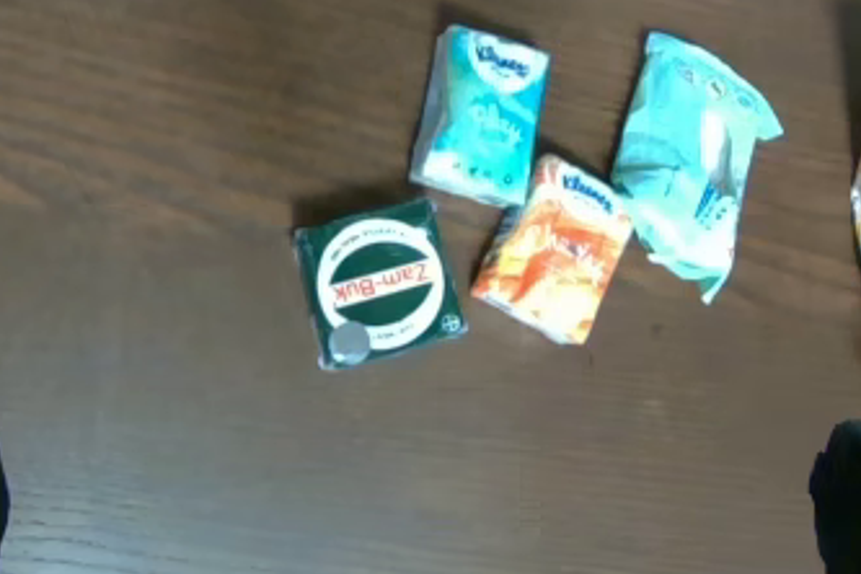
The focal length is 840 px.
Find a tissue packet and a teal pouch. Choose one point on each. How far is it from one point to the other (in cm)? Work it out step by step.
Tissue packet: at (479, 117), depth ~ 37.7 cm
Teal pouch: at (691, 174), depth ~ 38.7 cm
Gap in the image plane ~ 10.2 cm
Depth gap = 38.7 - 37.7 = 1.0 cm
Distance = sqrt(gap in the image plane**2 + depth gap**2) = sqrt(10.2**2 + 1.0**2) = 10.2 cm
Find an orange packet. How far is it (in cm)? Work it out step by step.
Location: (552, 249)
Edge pixels: (522, 321), (601, 181)
Size in the image = sqrt((601 - 522)**2 + (321 - 181)**2) = 161 px
Physical size ~ 7.4 cm
Depth = focal length * physical size / size in the image = 840 * 7.4 / 161 = 38.6 cm
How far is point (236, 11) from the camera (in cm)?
39.6
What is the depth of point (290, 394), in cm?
36.9
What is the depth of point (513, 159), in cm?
37.8
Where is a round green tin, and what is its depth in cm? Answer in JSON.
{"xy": [383, 283], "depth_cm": 36.3}
